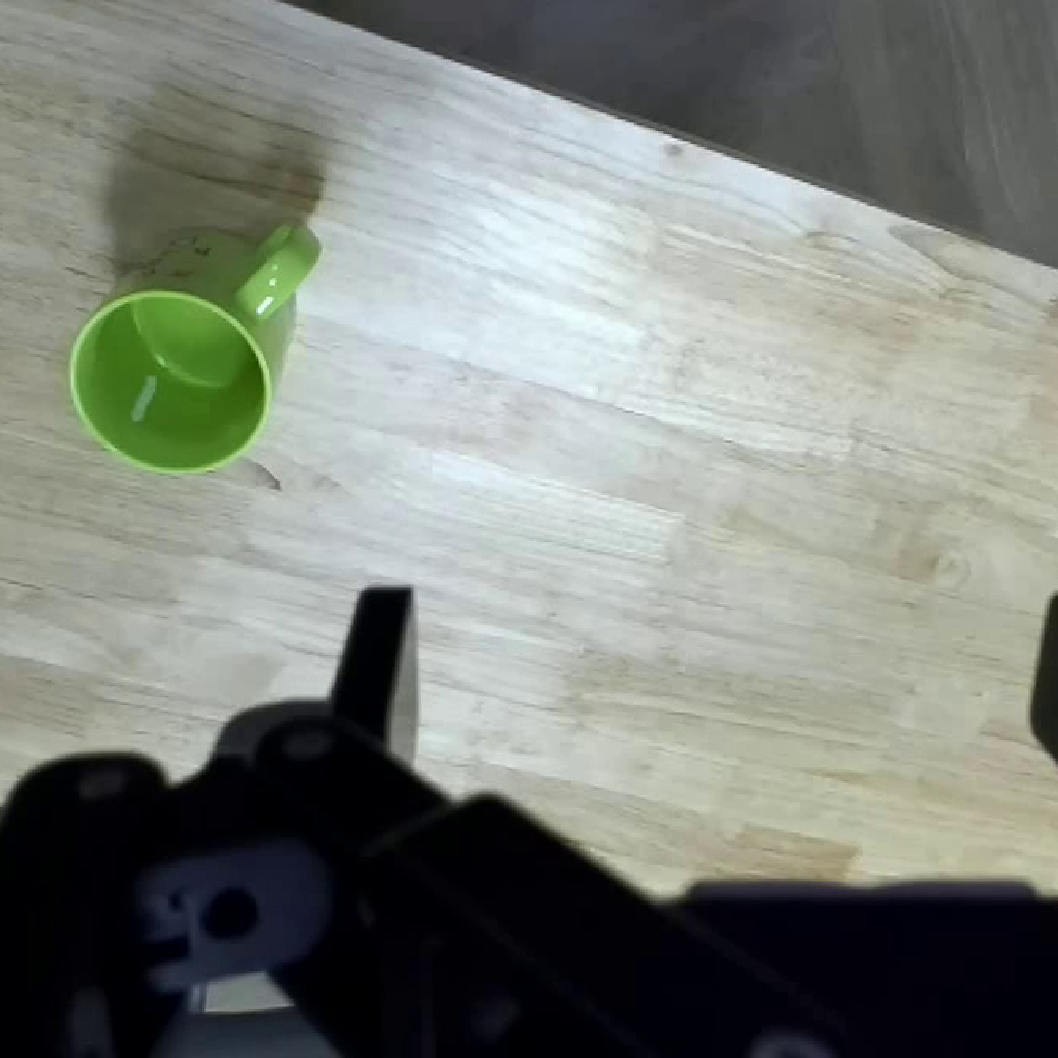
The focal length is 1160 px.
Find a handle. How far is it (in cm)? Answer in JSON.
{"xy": [288, 253], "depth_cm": 49.9}
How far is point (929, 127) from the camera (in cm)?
122.5
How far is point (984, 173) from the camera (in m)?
1.250
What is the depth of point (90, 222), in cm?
55.6
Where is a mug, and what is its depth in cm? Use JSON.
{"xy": [174, 367], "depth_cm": 58.1}
